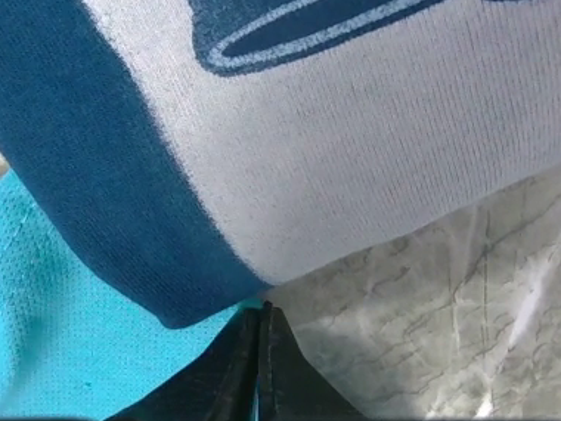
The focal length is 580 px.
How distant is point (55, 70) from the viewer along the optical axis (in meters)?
0.083

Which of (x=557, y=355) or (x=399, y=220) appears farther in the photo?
(x=557, y=355)

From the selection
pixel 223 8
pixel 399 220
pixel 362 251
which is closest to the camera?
pixel 223 8

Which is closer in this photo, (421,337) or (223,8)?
(223,8)

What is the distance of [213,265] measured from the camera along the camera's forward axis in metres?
0.106

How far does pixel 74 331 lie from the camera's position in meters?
0.149

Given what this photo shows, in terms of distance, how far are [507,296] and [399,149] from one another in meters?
0.077

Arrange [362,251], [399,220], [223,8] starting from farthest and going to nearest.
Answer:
[362,251] > [399,220] > [223,8]

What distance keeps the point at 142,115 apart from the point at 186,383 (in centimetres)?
4.2

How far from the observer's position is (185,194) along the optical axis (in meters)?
0.095

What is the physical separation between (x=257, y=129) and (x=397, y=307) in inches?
3.17

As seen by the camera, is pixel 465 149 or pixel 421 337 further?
pixel 421 337

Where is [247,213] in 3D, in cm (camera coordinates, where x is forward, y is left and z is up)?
(9.7, 0.6, -0.1)

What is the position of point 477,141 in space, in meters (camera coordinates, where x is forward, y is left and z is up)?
(0.089, -0.030, 0.010)

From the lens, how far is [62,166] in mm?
93

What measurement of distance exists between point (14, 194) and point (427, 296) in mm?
103

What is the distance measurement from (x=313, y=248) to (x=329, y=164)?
0.065ft

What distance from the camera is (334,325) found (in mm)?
152

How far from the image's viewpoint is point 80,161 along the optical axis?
0.303 ft

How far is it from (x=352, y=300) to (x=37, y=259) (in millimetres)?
78

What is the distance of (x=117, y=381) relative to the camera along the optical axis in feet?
0.510

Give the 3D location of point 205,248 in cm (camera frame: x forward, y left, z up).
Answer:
(10.3, 1.3, -0.7)

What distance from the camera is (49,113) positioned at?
88 mm
